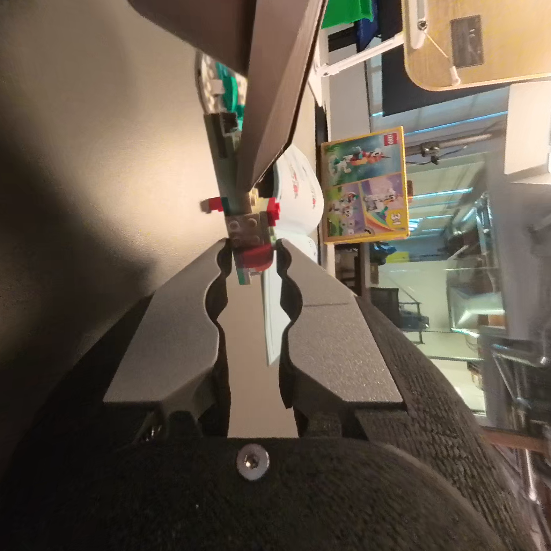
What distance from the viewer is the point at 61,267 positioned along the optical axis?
92 mm

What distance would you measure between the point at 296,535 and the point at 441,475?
0.097 ft

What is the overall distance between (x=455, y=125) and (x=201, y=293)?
5.83 metres

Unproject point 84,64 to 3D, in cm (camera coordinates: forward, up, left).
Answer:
(10.1, 8.2, 7.5)

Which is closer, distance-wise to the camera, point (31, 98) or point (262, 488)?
point (262, 488)

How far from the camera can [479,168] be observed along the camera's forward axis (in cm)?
504.3

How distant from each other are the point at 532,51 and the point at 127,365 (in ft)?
2.04

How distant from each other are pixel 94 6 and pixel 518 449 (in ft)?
20.03

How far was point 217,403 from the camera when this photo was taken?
0.18 m

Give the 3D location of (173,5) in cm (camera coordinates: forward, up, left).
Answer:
(7.5, 7.6, 2.9)

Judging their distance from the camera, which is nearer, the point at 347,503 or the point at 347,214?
the point at 347,503

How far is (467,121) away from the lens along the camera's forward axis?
14.848 feet

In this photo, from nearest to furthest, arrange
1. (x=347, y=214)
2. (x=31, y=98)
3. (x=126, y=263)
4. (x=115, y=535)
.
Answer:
(x=115, y=535), (x=31, y=98), (x=126, y=263), (x=347, y=214)

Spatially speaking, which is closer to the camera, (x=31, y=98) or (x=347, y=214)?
(x=31, y=98)

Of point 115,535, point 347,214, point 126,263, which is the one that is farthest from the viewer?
point 347,214

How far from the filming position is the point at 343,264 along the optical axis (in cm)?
510.4

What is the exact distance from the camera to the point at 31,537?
0.133ft

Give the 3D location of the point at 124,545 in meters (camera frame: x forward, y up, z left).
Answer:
(0.041, -0.039, 0.022)

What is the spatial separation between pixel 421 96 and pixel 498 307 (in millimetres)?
4671

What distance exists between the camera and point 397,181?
49.6cm

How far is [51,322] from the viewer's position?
0.09 metres

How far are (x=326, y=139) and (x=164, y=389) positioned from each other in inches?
25.42

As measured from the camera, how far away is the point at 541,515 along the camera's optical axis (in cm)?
435.2
